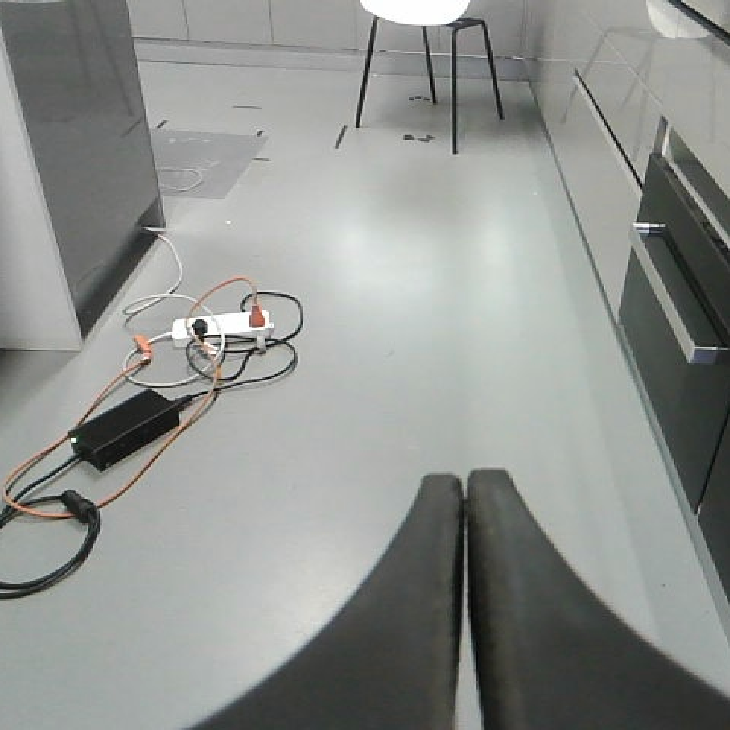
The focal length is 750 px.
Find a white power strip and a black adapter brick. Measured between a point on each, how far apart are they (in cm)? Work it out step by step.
White power strip: at (234, 323), depth ≈ 173.9 cm
Black adapter brick: at (140, 418), depth ≈ 142.0 cm
Difference in the image plane ≈ 20.1 cm
Depth difference = 173.9 - 142.0 = 31.9 cm
Distance = √(difference in the image plane² + depth difference²) = √(20.1² + 31.9²) = 37.7 cm
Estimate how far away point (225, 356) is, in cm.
167.9
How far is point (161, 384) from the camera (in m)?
1.586
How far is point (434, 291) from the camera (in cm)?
199.9
